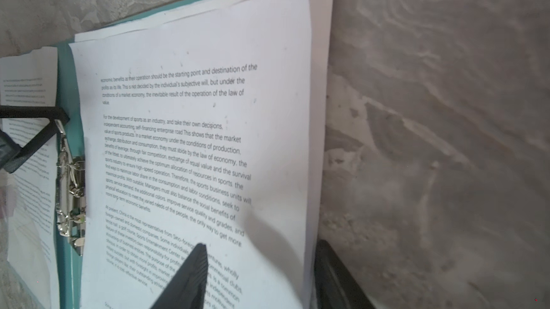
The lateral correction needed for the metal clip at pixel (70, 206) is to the left.
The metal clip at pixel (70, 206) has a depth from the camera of 19.6 cm.
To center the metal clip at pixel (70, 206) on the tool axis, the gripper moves 16.9 cm left and 5.7 cm down.
